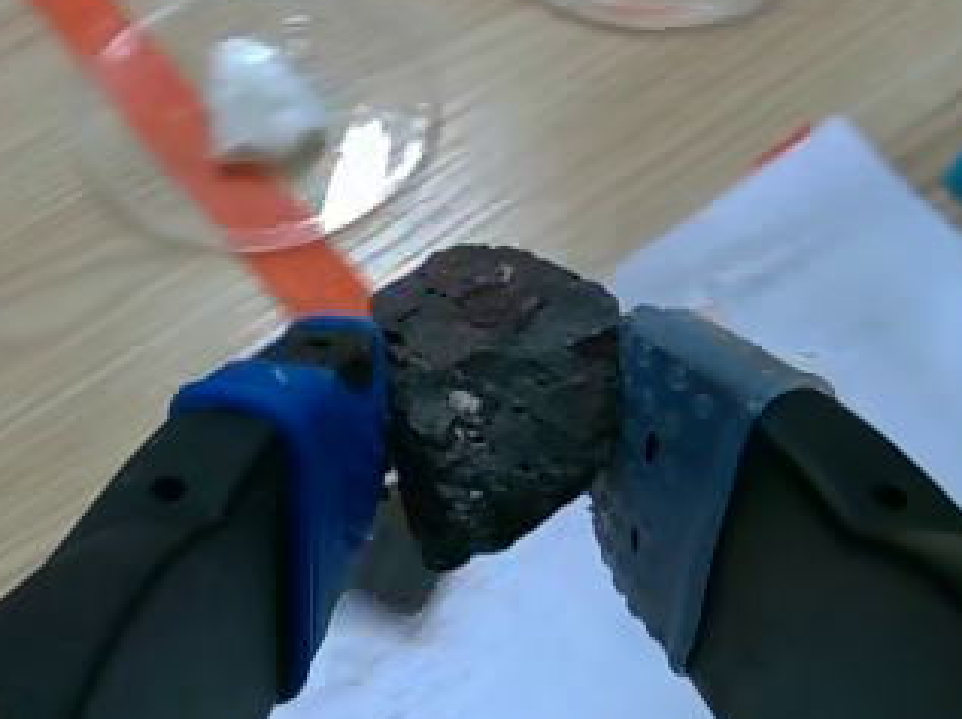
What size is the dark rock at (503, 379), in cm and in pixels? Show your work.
Real span ≈ 3.1 cm
Opposite edges: (488, 246), (522, 535)
Span in the image = √((522 − 488)² + (535 − 246)²) = 291 px
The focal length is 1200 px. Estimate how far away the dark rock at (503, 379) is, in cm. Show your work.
Depth = focal length × real span ÷ span in the image = 1200 × 3.1 ÷ 291 = 12.8 cm
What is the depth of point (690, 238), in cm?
27.8
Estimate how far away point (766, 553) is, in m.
0.101
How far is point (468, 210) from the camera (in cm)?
28.5
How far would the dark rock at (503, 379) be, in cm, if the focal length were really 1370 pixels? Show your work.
Depth = focal length × real span ÷ span in the image = 1370 × 3.1 ÷ 291 = 14.6 cm
